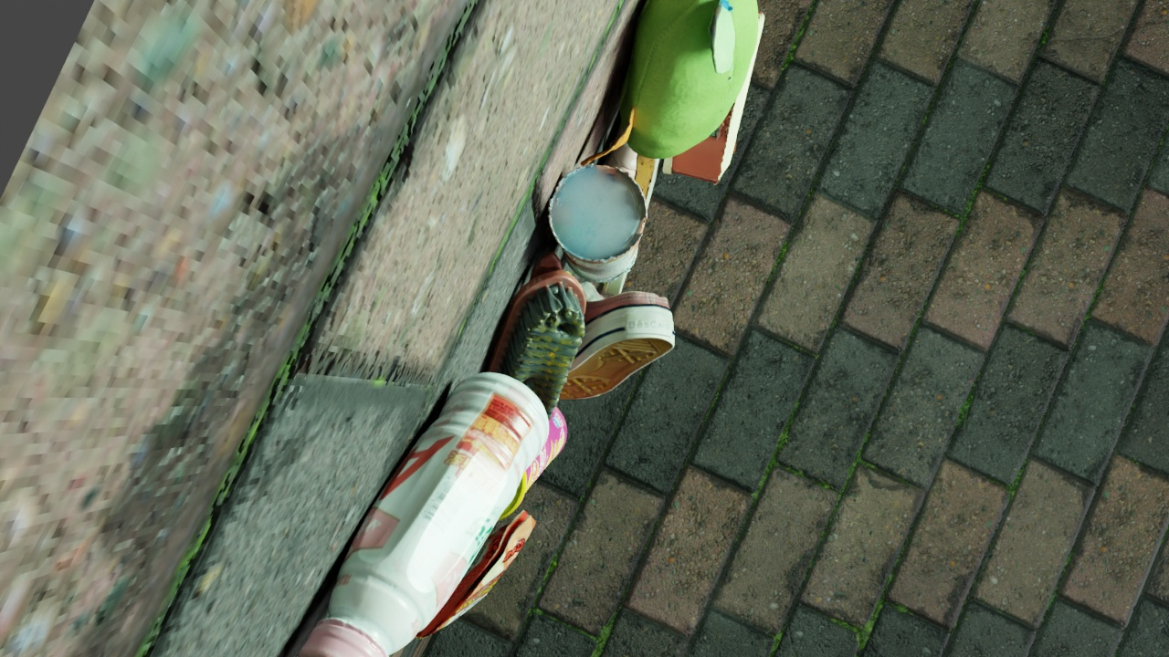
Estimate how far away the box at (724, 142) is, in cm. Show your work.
Edges: (765, 17), (663, 173)
Actual size parallel to the image plane ≈ 19.3 cm
Size in pixels = √((765 − 663)² + (173 − 17)²) = 186 px
Focal length ≈ 840 px
Distance from the camera = focal length × actual size ÷ size in pixels = 840 × 19.3 ÷ 186 = 87.2 cm
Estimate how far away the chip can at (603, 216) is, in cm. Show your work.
Edges: (597, 165), (597, 283)
Actual size parallel to the image plane ≈ 9.6 cm
Size in pixels = 283 − 165 = 118 px
Distance from the camera = focal length × actual size ÷ size in pixels = 840 × 9.6 ÷ 118 = 68.3 cm
